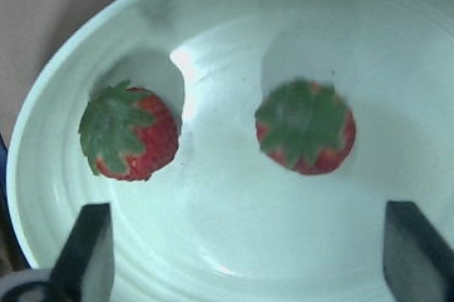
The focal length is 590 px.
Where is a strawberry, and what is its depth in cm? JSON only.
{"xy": [128, 129], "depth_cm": 18.1}
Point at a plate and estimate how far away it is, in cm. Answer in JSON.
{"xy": [251, 282], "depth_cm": 24.8}
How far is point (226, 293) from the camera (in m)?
0.25
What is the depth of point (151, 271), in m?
0.24
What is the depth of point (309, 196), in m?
0.22
